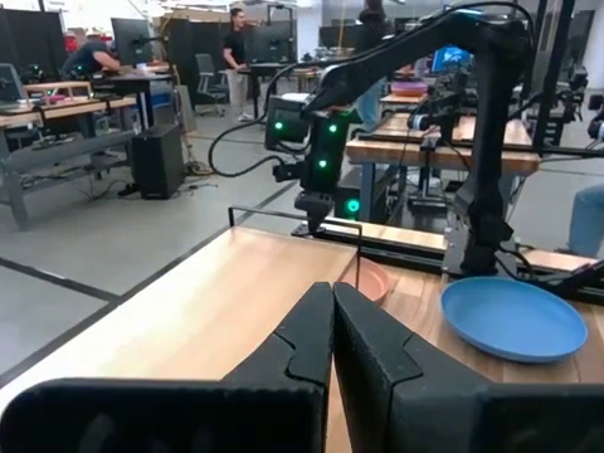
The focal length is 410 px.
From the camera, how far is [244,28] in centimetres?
511.9

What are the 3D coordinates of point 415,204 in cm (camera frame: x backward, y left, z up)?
(-279.2, -77.7, 15.0)

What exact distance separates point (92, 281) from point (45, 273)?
0.33 metres

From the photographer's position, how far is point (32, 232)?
116.09 inches

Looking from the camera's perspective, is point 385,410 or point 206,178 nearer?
point 385,410

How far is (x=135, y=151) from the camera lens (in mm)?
3445

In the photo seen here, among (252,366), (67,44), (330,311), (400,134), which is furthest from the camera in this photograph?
(67,44)

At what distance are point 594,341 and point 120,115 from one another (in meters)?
3.93

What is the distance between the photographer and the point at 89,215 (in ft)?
10.58

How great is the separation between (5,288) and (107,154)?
6.302ft

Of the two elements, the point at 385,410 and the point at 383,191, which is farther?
the point at 383,191

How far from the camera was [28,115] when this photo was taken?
2739 mm

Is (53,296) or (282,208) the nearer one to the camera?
(53,296)

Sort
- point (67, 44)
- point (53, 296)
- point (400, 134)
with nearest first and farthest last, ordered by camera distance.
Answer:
point (400, 134)
point (53, 296)
point (67, 44)

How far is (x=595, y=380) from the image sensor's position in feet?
1.72

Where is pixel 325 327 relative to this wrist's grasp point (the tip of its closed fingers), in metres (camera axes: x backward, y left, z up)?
(0.032, 0.005, 0.001)

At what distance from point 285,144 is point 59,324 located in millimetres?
1885

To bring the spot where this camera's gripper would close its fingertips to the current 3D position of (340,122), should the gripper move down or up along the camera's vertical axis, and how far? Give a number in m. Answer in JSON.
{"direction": "up", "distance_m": 0.180}

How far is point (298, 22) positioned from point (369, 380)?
560.7 centimetres

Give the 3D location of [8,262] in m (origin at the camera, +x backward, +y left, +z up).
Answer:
(-2.545, 1.867, -0.228)

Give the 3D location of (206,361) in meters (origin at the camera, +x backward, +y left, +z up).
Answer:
(-0.355, 0.083, -0.119)

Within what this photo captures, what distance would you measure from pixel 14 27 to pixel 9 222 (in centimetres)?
247.0

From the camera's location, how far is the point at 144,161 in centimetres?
346.2

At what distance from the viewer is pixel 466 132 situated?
5.719 feet

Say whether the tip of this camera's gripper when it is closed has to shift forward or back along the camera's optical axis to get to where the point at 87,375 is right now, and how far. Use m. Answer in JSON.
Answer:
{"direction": "forward", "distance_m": 0.229}

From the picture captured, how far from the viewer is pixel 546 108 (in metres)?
1.41

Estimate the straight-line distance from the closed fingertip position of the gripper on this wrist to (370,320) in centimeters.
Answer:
2.9
